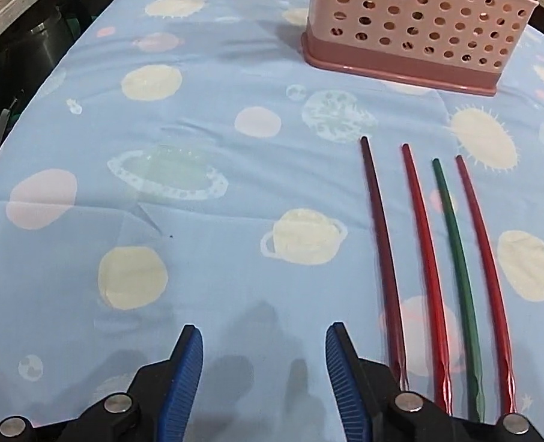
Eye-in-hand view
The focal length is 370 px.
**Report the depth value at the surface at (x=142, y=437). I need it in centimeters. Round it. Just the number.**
7

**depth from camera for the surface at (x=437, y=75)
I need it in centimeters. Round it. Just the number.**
27

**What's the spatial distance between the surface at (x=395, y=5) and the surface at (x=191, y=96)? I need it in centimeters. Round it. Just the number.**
16

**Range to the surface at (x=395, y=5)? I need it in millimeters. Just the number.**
225

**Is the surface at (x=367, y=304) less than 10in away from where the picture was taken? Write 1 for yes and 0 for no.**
1

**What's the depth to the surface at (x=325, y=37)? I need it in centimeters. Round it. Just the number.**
26

